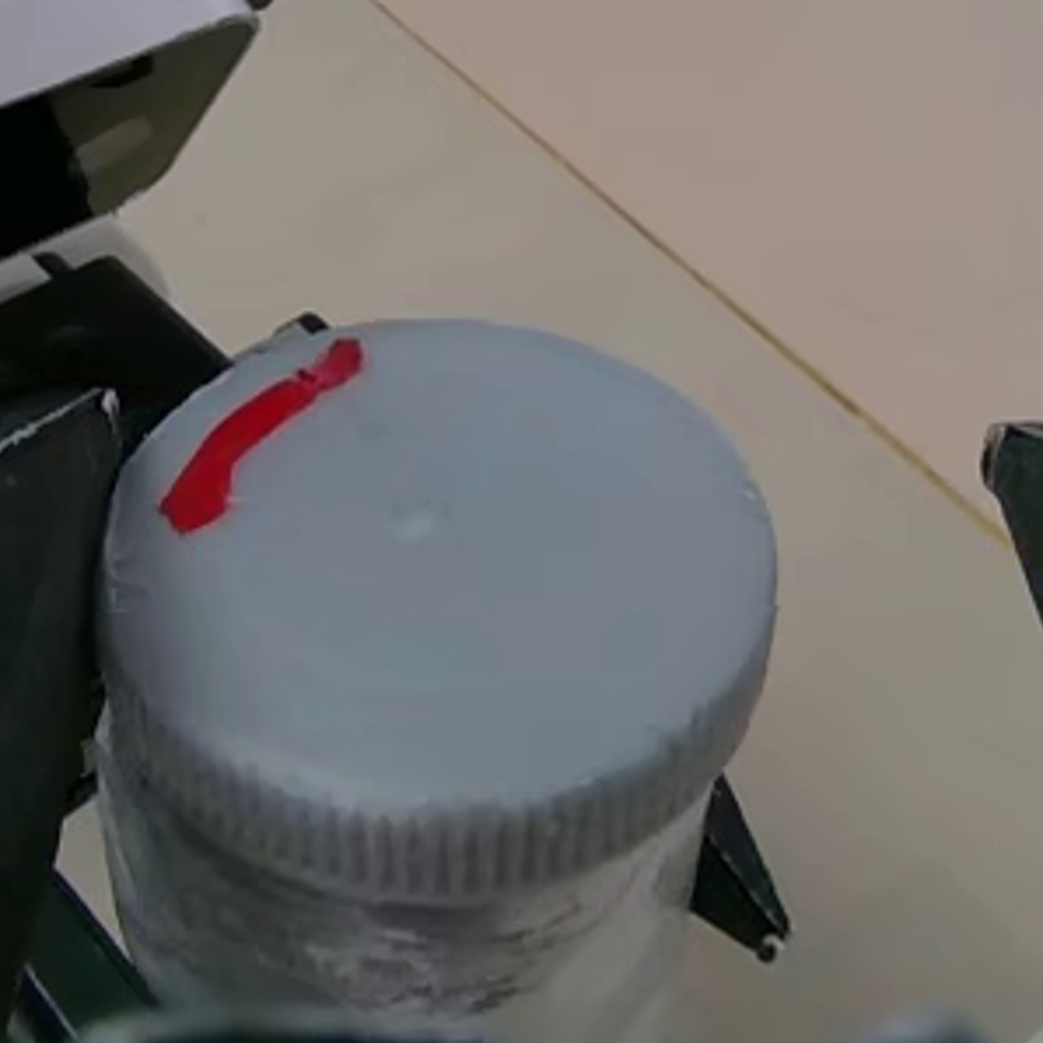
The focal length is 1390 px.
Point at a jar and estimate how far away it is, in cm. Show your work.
Position in the image: (439, 579)
Endpoints: (316, 1002), (515, 331)
Span in the image = √((515 − 316)² + (1002 − 331)²) = 700 px
Physical span ≈ 5.1 cm
Distance from the camera = focal length × physical span / span in the image = 1390 × 5.1 / 700 = 10.1 cm
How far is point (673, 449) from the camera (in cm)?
10.4
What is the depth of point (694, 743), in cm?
8.7
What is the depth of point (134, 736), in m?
0.091
